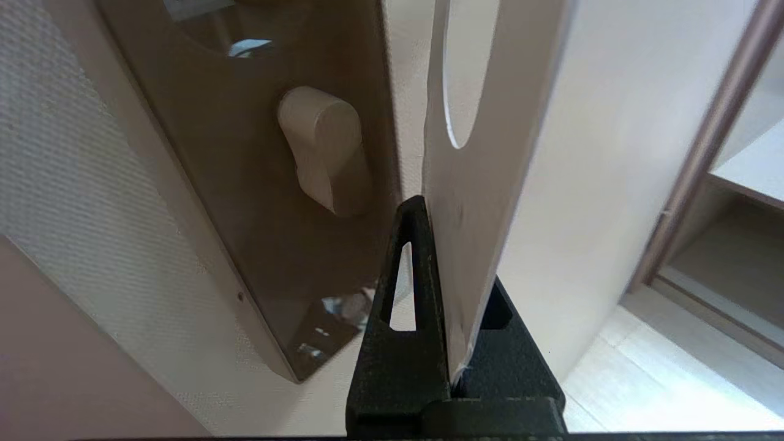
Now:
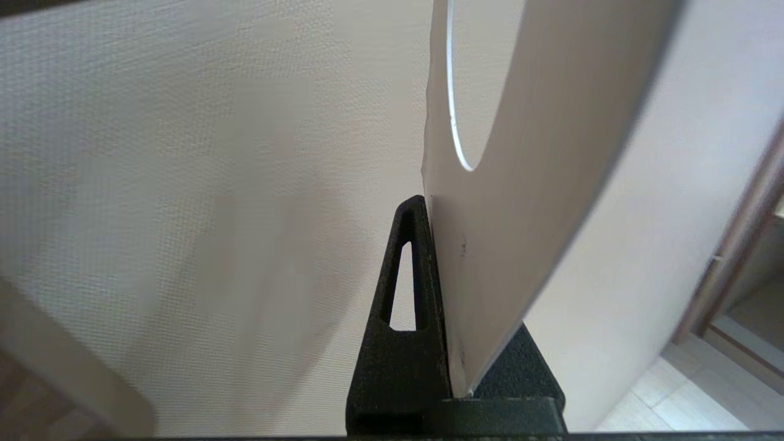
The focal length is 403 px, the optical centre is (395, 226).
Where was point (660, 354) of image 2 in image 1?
[618, 303]
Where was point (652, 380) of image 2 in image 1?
[613, 325]
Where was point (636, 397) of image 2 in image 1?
[602, 340]
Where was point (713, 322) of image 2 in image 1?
[660, 272]
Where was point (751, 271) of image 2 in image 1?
[690, 224]
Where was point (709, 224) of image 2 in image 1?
[662, 181]
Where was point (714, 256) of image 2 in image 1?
[663, 211]
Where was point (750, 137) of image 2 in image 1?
[694, 104]
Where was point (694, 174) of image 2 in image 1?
[656, 133]
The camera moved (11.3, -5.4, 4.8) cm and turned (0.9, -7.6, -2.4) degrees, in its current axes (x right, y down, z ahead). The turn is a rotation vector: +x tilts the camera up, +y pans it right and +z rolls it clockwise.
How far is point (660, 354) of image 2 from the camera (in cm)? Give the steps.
In image 1: (618, 303)
Lens distortion: small
With the camera's turn undone = (618, 303) rotated by (-0.9, 7.6, 2.4) degrees = (691, 328)
Shift in x = 691 - 660 = 31 px
Pixels from centre = 691 - 395 = 296 px
Depth = (focal length * move right - pixels from centre * move ahead) / shift = (403 * 11.3 - 296 * 4.8) / 31 = (4553.9 - 1420.8) / 31 = 3133.1 / 31 = 101.1 cm
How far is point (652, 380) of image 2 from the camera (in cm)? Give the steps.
In image 1: (613, 325)
Lens distortion: small
With the camera's turn undone = (613, 325) rotated by (-0.9, 7.6, 2.4) degrees = (684, 352)
Shift in x = 684 - 652 = 32 px
Pixels from centre = 684 - 395 = 289 px
Depth = (focal length * move right - pixels from centre * move ahead) / shift = (403 * 11.3 - 289 * 4.8) / 32 = (4553.9 - 1387.2) / 32 = 3166.7 / 32 = 99.0 cm
